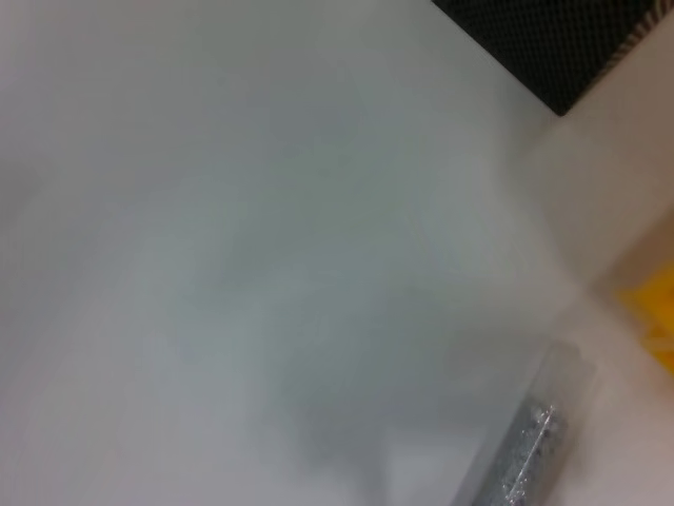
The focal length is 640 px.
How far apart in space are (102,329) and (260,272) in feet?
0.192

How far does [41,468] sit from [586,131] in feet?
0.711

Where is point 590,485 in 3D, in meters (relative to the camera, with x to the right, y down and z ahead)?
(0.078, 0.073, 0.203)

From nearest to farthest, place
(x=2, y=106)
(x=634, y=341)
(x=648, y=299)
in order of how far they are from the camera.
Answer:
(x=648, y=299) → (x=634, y=341) → (x=2, y=106)

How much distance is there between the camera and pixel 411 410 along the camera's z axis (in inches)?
8.28

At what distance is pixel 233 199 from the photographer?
22.2 cm

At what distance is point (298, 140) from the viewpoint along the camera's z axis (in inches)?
8.74

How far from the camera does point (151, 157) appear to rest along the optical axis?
227 millimetres

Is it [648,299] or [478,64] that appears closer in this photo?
[648,299]

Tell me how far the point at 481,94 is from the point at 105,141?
0.133 meters

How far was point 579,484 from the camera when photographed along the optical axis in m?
0.203

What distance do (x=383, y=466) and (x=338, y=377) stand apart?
3.2cm

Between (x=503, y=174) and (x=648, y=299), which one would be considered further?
(x=503, y=174)

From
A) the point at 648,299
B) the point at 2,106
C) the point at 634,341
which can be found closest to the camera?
the point at 648,299

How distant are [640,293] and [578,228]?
66mm

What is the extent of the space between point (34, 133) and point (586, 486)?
223 millimetres

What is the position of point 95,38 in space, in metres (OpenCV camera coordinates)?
(-0.090, -0.078, 0.233)

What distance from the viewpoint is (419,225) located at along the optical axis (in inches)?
8.47

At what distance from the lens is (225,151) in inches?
8.83

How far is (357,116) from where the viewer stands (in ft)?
0.724

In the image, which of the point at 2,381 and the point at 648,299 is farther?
the point at 2,381

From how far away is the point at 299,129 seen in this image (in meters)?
0.222

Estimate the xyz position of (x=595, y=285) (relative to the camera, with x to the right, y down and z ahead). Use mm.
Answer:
(81, 10, 208)
